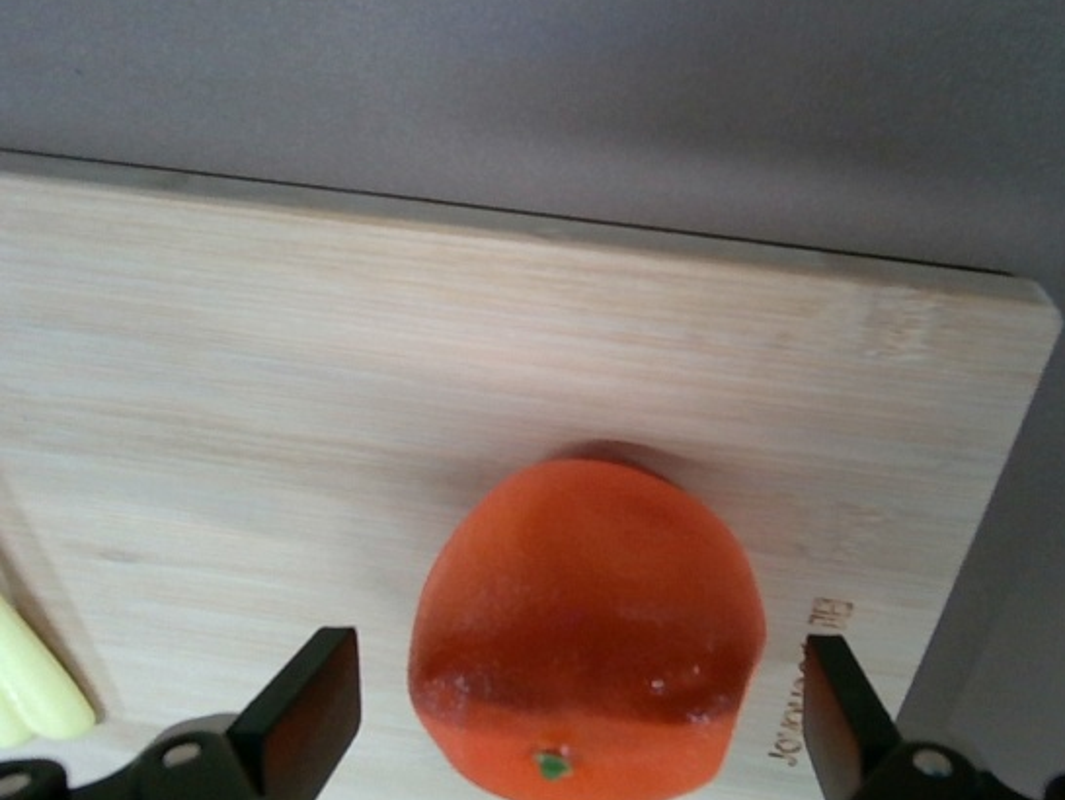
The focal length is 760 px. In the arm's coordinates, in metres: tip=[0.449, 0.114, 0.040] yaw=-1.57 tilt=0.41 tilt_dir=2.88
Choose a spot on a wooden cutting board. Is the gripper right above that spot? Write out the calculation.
Wooden cutting board: at (293, 381)
Spot straight below the gripper: (582, 674)
Gap right in the image ~ -0.070 m
Gap up in the image ~ 0.054 m
Image right, in the arm's axes = (cos(yaw), sin(yaw)) = (cos(-1.57), sin(-1.57)) = (0.001, -1.000)
Image up, in the arm's axes = (-sin(yaw), cos(yaw)) = (1.000, 0.001)
Move = gap right * image right + gap up * image up = -0.070 * (0.001, -1.000) + 0.054 * (1.000, 0.001) = (0.054, 0.070) m
New position = tip + move = (0.449, 0.114) + (0.054, 0.070) = (0.503, 0.184) m
Distance to move = sqrt(0.054**2 + 0.070**2) = 0.088 m
Lined up (within 0.02 m)? 0.088 >= 0.02, so no
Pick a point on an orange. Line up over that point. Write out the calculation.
Orange: at (586, 637)
Spot straight below the gripper: (582, 674)
Gap right in the image ~ 0.005 m
Gap up in the image ~ 0.030 m
Image right, in the arm's axes = (cos(yaw), sin(yaw)) = (cos(-1.57), sin(-1.57)) = (0.001, -1.000)
Image up, in the arm's axes = (-sin(yaw), cos(yaw)) = (1.000, 0.001)
Move = gap right * image right + gap up * image up = 0.005 * (0.001, -1.000) + 0.030 * (1.000, 0.001) = (0.030, -0.005) m
New position = tip + move = (0.449, 0.114) + (0.030, -0.005) = (0.479, 0.109) m
Distance to move = sqrt(0.030**2 + (-0.005)**2) = 0.030 m
Already lined up (within 0.02 m)? 0.030 >= 0.02, so no
